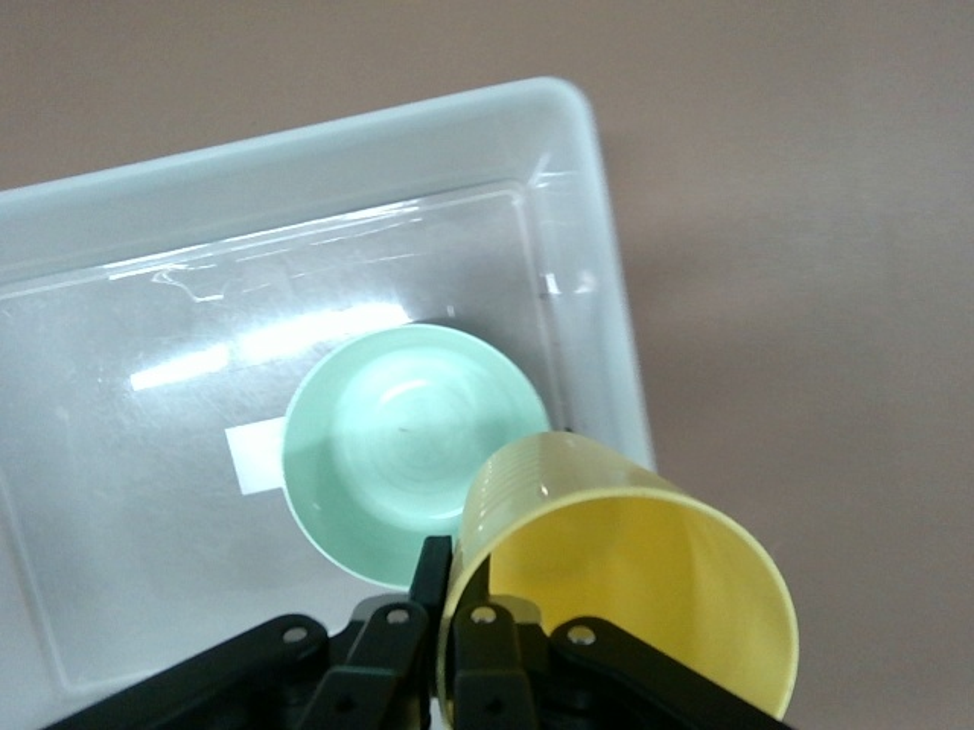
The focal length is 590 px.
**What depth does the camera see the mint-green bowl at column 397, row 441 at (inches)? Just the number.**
12.0

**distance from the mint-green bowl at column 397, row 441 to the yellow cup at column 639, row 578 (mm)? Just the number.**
155

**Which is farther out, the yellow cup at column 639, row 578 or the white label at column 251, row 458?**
white label

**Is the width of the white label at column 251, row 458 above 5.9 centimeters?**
No

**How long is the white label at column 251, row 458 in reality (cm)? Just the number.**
3.6

